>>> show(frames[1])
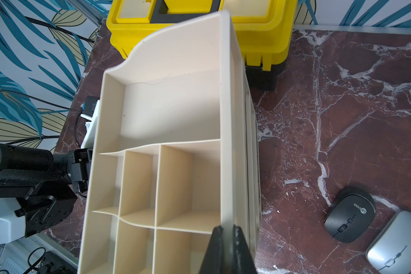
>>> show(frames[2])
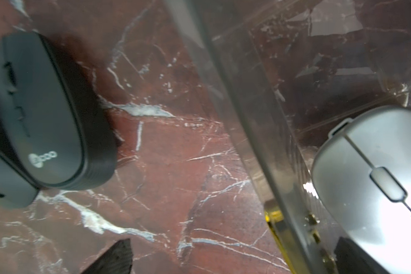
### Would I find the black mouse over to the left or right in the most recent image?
left

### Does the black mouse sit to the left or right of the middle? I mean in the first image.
right

